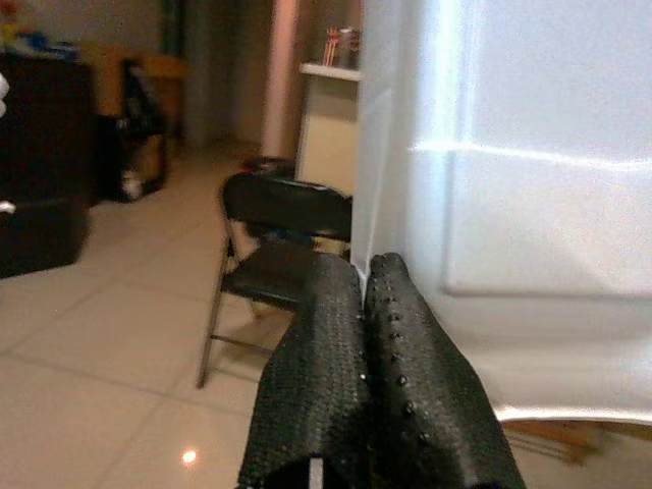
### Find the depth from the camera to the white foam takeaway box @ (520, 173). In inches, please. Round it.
Roughly 4 inches from the viewpoint.

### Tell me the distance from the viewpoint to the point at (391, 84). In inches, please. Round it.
Looks like 4 inches.

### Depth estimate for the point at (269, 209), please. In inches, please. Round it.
Depth: 39 inches.

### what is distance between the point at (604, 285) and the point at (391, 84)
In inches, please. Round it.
That's roughly 3 inches.

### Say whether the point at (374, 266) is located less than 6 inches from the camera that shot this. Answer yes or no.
yes

